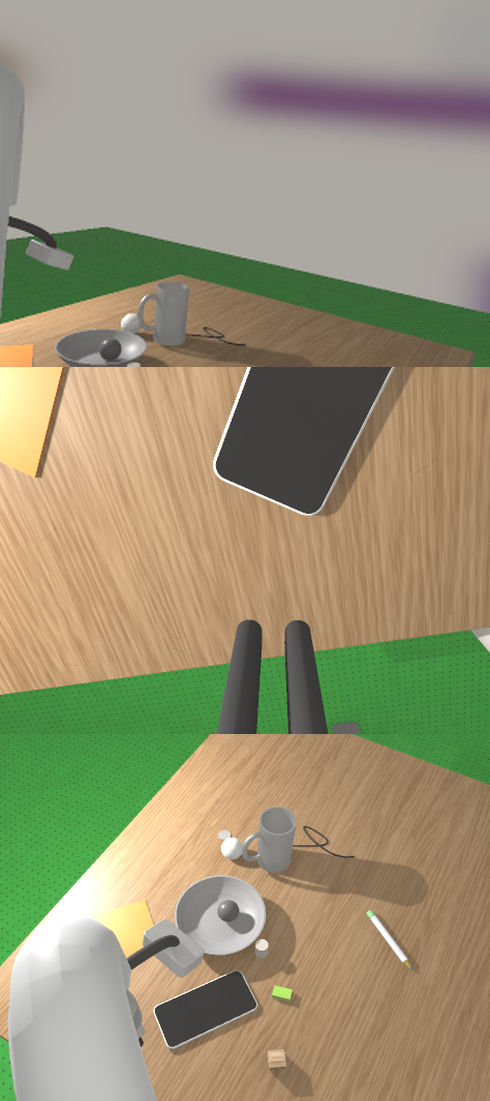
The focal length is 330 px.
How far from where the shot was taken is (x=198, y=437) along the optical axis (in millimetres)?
212

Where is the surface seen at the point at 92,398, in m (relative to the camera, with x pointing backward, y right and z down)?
(-0.210, -0.094, -0.095)

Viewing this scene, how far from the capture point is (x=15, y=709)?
1.706 metres

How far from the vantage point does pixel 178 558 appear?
0.249m

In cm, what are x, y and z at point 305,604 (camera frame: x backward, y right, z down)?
(-25.3, 4.7, 4.1)

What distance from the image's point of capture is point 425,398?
18.7cm

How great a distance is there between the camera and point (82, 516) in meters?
0.243

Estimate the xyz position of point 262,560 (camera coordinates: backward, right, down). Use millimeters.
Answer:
(-242, 13, 7)

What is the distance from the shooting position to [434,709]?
1.468 meters

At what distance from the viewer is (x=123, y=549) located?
0.250 metres

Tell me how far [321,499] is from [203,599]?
0.392 feet

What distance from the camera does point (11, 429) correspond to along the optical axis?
22.2cm

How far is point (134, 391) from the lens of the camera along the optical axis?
0.206 m
